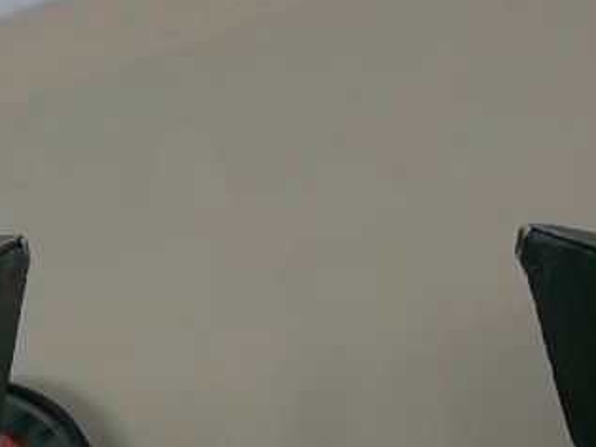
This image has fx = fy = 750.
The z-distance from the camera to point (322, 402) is 21.3 cm.
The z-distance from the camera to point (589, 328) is 9.2 cm.
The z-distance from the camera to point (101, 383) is 24.3 cm.
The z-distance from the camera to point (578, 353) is 9.4 cm.
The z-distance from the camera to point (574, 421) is 9.5 cm.
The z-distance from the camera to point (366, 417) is 20.3 cm.
